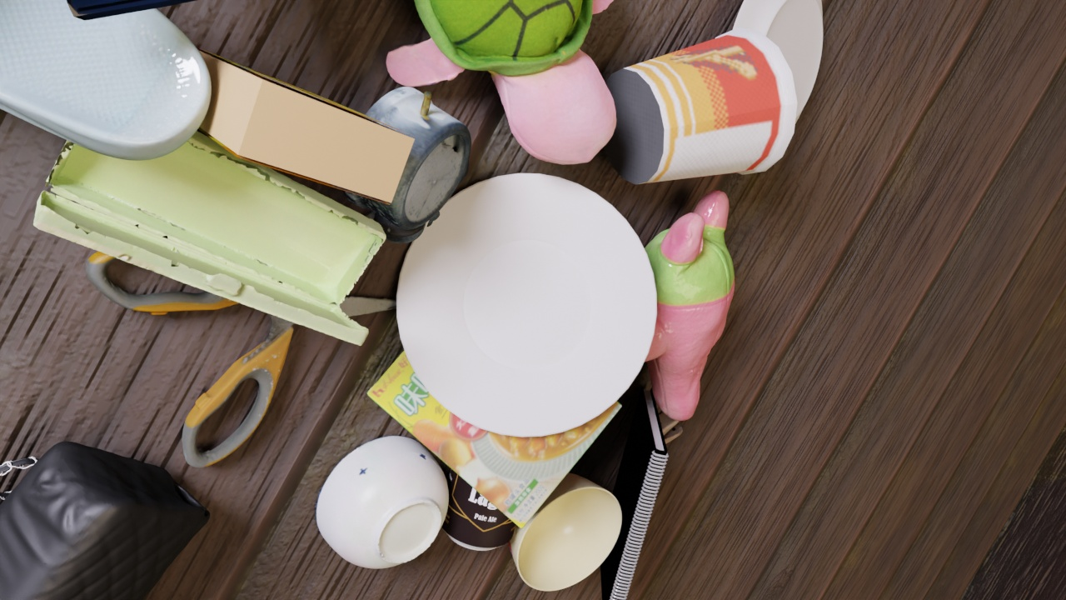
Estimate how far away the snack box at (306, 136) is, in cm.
44.0
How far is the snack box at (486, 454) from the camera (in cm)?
62.9
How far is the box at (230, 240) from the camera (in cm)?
45.4
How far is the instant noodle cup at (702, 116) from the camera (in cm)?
64.7
